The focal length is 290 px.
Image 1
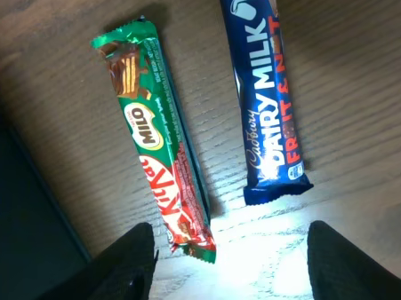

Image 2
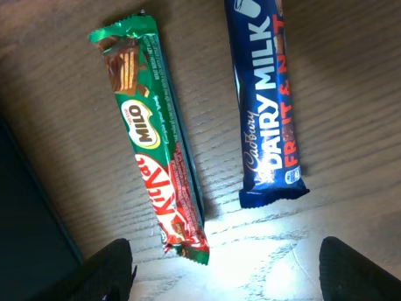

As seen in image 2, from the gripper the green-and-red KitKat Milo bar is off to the left.
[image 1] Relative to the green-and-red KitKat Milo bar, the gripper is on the right.
